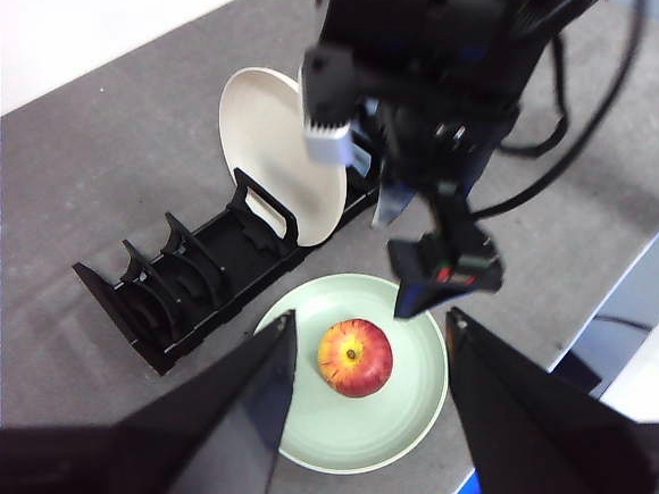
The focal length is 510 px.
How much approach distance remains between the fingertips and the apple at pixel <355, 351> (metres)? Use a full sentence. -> Only counting the approach direction, the apple at pixel <355, 351> is forward of the fingertip plane by 0.280 metres.
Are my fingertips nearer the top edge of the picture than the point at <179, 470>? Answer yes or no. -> Yes.
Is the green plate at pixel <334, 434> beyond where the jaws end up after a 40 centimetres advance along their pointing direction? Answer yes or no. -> no
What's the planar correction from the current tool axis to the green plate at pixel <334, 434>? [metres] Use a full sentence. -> Aligning the claw with the green plate at pixel <334, 434> in the gripper's own frame takes 0.035 metres to the left and 0.279 metres down.
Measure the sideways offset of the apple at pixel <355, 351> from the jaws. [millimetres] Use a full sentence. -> I need to move sideways to line up with the apple at pixel <355, 351>, and the move is 16 millimetres to the left.
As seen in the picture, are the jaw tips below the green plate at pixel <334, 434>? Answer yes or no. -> No.
